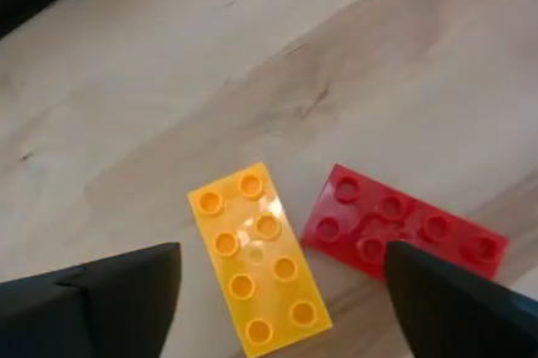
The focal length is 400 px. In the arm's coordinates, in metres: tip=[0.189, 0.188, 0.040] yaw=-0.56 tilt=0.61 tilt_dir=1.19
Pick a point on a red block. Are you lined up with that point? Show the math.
Red block: pixel (403, 222)
Spot straight below the gripper: (287, 267)
Error right in the picture ≈ 0.042 m
Error up in the picture ≈ 0.014 m
Picture right, in the arm's axes = (cos(yaw), sin(yaw)) = (cos(-0.56), sin(-0.56)) = (0.847, -0.531)
Picture up, in the arm's axes = (-sin(yaw), cos(yaw)) = (0.531, 0.847)
Move = error right × picture right + error up × picture up = 0.042 × (0.847, -0.531) + 0.014 × (0.531, 0.847) = (0.043, -0.010) m
Goal = tip + move = (0.189, 0.188) + (0.043, -0.010) = (0.232, 0.178) m
Length of the move = √(0.043² + (-0.010)²) = 0.044 m
Lined up (within 0.02 m)? 0.044 ≥ 0.02, so no
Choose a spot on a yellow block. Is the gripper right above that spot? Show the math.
Yellow block: pixel (259, 259)
Spot straight below the gripper: (287, 267)
Error right in the picture ≈ -0.010 m
Error up in the picture ≈ 0.002 m
Picture right, in the arm's axes = (cos(yaw), sin(yaw)) = (cos(-0.56), sin(-0.56)) = (0.847, -0.531)
Picture up, in the arm's axes = (-sin(yaw), cos(yaw)) = (0.531, 0.847)
Move = error right × picture right + error up × picture up = -0.010 × (0.847, -0.531) + 0.002 × (0.531, 0.847) = (-0.007, 0.007) m
Goal = tip + move = (0.189, 0.188) + (-0.007, 0.007) = (0.182, 0.195) m
Length of the move = √((-0.007)² + 0.007²) = 0.010 m
Lined up (within 0.02 m)? 0.010 < 0.02, so yes
